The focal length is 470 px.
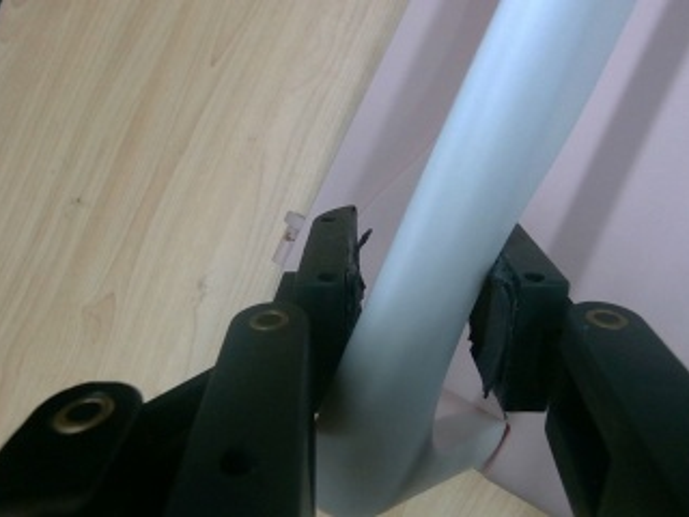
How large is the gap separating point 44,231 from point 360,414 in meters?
0.349

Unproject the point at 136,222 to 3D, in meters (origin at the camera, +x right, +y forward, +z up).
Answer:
(-0.143, 0.336, 0.025)

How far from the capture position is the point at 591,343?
0.229ft

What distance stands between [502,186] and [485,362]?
36 mm

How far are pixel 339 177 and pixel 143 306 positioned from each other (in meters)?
0.163

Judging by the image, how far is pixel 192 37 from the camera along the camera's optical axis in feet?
1.079

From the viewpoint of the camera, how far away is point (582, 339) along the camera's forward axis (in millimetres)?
71

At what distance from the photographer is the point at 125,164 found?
33.9 centimetres

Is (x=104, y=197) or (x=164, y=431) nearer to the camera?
(x=164, y=431)

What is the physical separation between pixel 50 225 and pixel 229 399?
354 mm

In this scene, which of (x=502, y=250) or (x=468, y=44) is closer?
(x=502, y=250)

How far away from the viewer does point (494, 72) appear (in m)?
0.081

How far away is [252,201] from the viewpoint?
31.4 cm

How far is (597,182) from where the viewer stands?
24.4cm

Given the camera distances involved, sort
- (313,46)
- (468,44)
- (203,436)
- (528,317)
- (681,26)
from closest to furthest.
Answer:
(203,436), (528,317), (681,26), (468,44), (313,46)

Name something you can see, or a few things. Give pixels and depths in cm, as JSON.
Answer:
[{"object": "white handle", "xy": [463, 216], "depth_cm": 8.3}]

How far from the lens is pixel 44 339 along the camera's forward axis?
352mm

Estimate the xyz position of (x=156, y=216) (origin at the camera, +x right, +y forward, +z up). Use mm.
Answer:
(-129, 332, 29)
